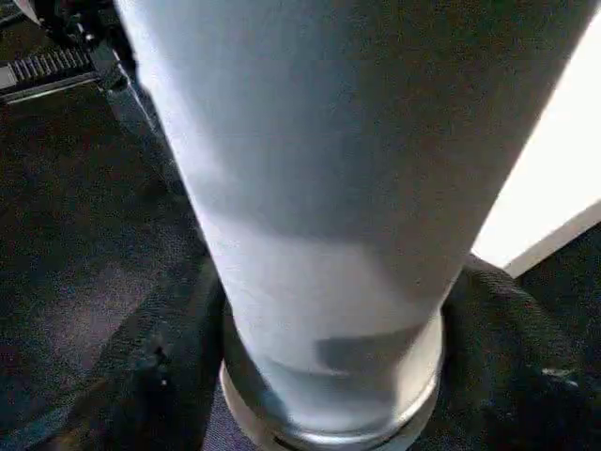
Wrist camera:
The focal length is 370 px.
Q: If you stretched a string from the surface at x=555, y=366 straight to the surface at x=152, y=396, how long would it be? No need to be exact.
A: about 3 inches
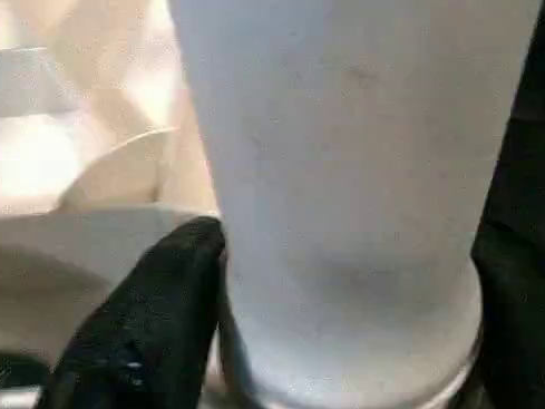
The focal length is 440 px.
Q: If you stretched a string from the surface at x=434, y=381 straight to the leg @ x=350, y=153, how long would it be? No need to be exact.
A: about 2 inches
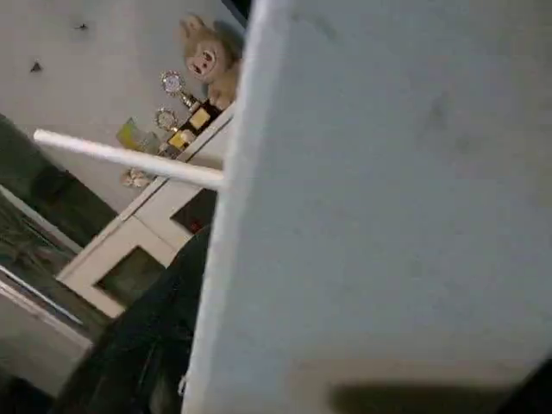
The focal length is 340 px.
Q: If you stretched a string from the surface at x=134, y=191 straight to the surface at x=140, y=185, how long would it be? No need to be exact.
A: about 3 inches
